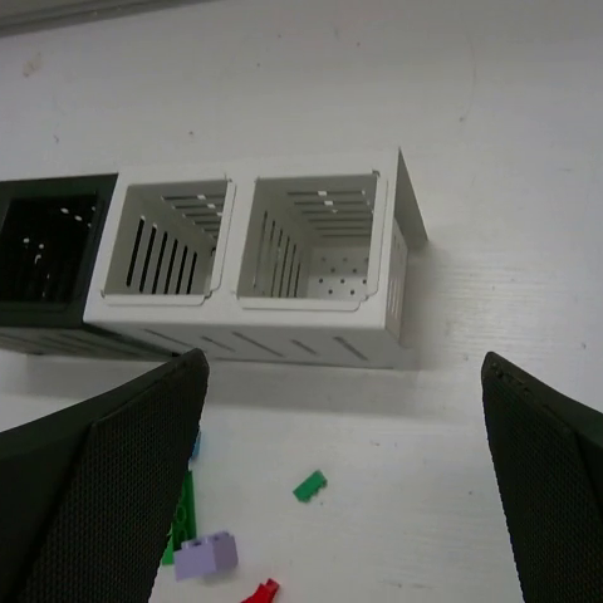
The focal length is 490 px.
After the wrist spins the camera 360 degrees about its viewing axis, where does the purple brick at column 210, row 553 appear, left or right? left
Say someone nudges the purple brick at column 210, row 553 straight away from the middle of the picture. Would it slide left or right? left
